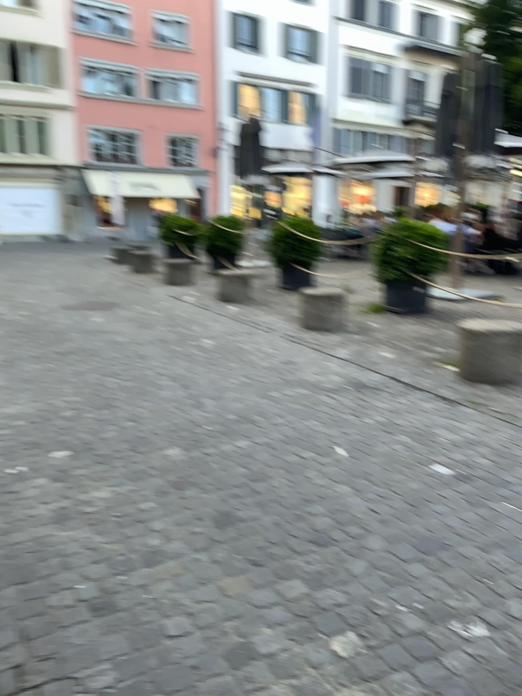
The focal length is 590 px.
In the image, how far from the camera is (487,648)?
5.79 ft

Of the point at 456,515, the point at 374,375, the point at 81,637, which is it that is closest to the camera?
the point at 81,637

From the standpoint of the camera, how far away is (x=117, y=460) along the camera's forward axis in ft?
10.2

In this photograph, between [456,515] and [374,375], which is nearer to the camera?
[456,515]

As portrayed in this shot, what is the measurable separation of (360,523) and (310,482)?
0.43m

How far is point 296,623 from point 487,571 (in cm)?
75

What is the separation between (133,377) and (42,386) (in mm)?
669

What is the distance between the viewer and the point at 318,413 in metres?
3.81

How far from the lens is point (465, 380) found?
15.5ft

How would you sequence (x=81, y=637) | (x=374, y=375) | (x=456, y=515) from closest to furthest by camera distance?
(x=81, y=637) < (x=456, y=515) < (x=374, y=375)

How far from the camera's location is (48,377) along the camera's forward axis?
15.1ft

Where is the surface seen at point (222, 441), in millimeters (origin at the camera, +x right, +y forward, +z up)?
(-221, 3364, -532)

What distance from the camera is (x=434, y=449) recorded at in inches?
129

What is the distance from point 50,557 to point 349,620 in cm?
115

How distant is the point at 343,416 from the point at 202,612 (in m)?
2.01

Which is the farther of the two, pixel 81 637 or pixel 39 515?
pixel 39 515

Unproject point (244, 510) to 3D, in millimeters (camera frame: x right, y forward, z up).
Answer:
(-73, 2584, -710)

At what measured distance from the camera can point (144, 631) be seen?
1854mm

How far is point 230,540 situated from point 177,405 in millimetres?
1717

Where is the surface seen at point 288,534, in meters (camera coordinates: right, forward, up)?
(0.11, 2.38, -0.75)

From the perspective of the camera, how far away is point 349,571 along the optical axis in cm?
214

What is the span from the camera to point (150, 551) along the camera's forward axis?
2.28 metres
